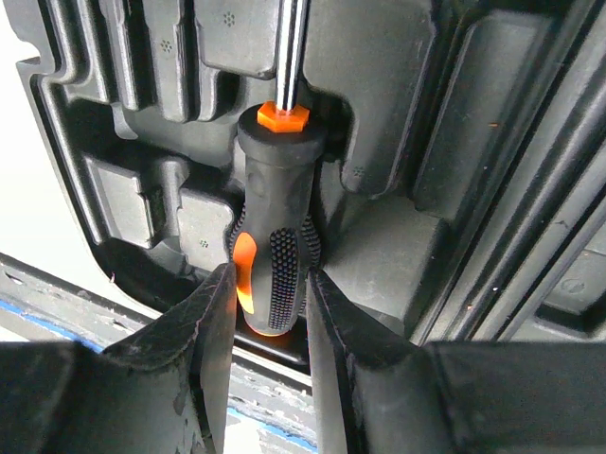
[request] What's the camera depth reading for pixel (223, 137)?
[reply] 131 mm
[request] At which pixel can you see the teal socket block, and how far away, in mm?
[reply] The camera can't see the teal socket block from here.
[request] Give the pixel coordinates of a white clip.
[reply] I don't see any white clip in this image.
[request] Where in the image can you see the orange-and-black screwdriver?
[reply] (275, 199)
